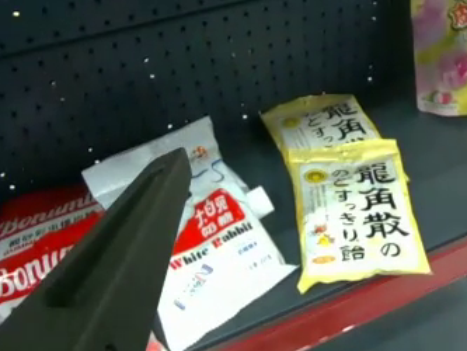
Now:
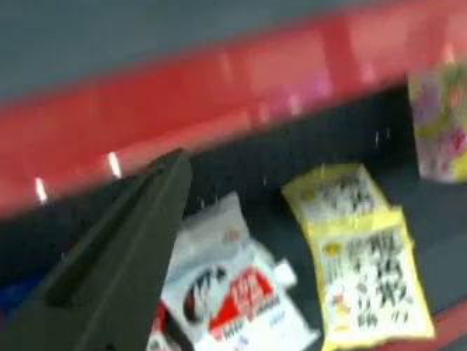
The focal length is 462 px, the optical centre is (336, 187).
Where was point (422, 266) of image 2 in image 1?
[418, 199]
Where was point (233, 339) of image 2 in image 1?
[195, 265]
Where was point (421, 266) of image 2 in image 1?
[416, 198]
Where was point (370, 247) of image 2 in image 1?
[360, 177]
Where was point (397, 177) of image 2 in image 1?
[391, 111]
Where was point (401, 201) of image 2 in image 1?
[395, 135]
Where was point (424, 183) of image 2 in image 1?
[422, 115]
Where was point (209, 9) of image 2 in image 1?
out of view
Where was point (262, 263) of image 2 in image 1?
[234, 186]
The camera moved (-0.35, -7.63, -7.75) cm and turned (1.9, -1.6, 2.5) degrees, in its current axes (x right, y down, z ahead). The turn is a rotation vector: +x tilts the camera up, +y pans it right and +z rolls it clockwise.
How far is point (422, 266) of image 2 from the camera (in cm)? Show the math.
Same point in image 1: (418, 199)
Lens distortion: small
With the camera's turn undone = (418, 199) rotated by (-1.9, 1.6, -2.5) degrees = (432, 211)
Disparity in y = 211 − 266 = -55 px
Pixels from centre = 211 − 187 = 24 px
Depth = (focal length × move down − pixels from centre × move ahead) ÷ disparity = (462 × (-7.63) − 24 × (-7.75)) ÷ (-55) = (-3525.06 − (-186)) ÷ (-55) = -3339.06 ÷ (-55) = 60.7 cm
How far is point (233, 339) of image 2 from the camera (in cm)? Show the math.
Same point in image 1: (195, 265)
Lens distortion: small
With the camera's turn undone = (195, 265) rotated by (-1.9, 1.6, -2.5) degrees = (212, 286)
Disparity in y = 286 − 339 = -53 px
Pixels from centre = 286 − 187 = 99 px
Depth = (focal length × move down − pixels from centre × move ahead) ÷ disparity = (462 × (-7.63) − 99 × (-7.75)) ÷ (-53) = (-3525.06 − (-767.25)) ÷ (-53) = -2757.81 ÷ (-53) = 52.0 cm
